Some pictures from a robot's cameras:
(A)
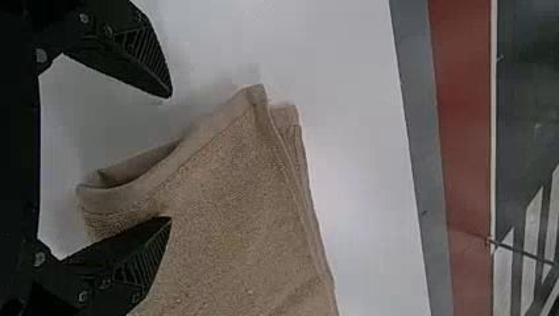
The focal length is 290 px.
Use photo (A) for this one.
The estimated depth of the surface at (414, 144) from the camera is 184cm.
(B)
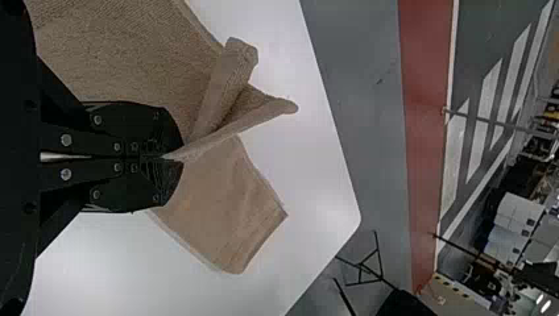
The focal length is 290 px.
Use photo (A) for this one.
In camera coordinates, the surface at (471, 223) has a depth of 259cm.
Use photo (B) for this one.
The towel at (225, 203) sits 48cm from the camera.
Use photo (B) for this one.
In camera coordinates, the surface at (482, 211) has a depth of 715cm.
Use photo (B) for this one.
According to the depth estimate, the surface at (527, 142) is 713cm from the camera.
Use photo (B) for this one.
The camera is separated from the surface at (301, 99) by 53cm.
